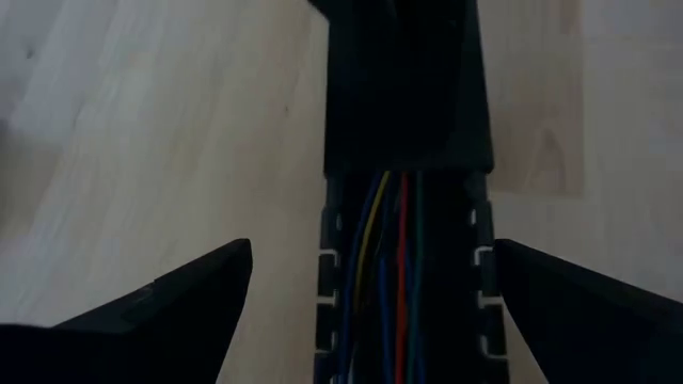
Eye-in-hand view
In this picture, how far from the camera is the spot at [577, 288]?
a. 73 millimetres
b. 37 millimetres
a
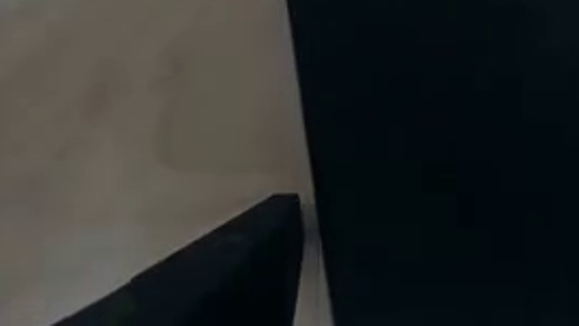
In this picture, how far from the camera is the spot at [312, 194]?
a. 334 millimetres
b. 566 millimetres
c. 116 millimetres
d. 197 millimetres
c
